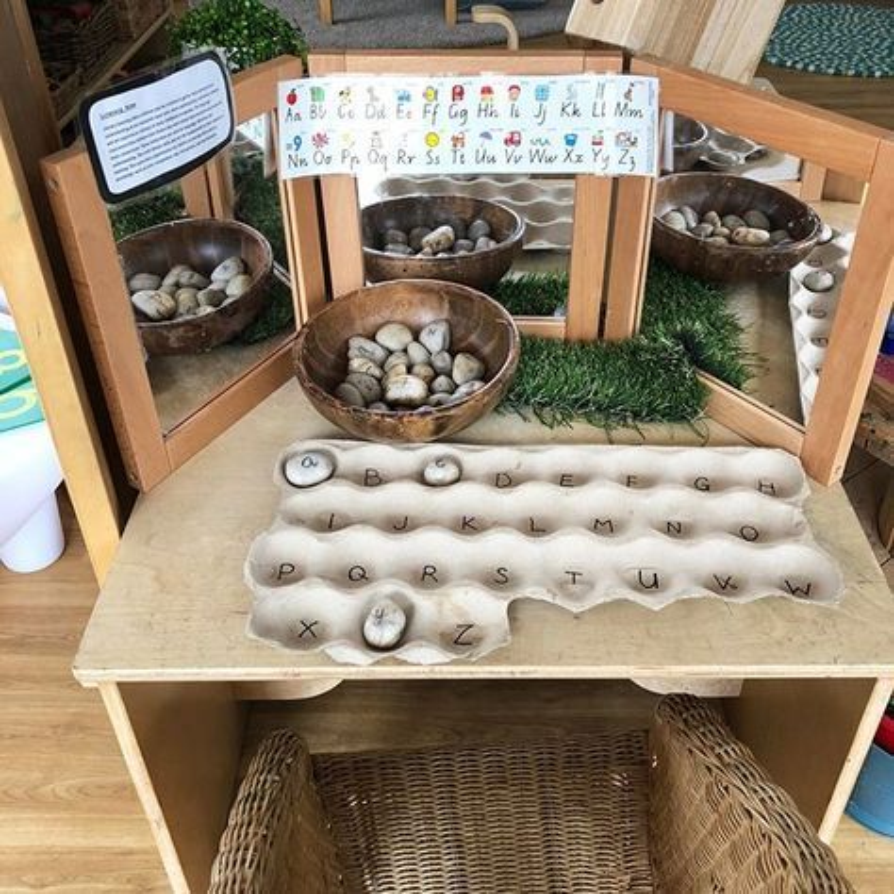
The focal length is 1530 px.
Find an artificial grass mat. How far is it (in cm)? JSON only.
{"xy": [629, 363], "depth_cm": 121.2}
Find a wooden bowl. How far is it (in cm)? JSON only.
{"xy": [415, 314], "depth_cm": 121.2}
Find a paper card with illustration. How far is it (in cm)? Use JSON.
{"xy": [468, 125], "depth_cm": 111.4}
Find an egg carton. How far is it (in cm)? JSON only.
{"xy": [517, 542], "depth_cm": 108.0}
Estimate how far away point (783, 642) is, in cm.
103.1
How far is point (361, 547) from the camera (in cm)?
107.9
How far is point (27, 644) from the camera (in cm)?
155.5
